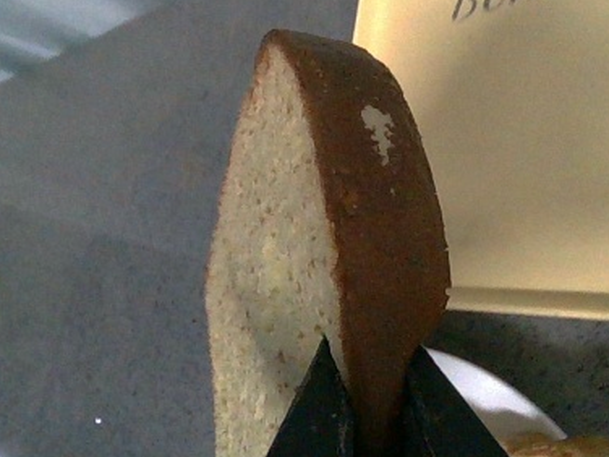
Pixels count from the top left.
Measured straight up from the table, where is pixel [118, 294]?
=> It's 0.000 m up.
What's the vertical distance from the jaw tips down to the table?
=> The tips are 0.177 m up.
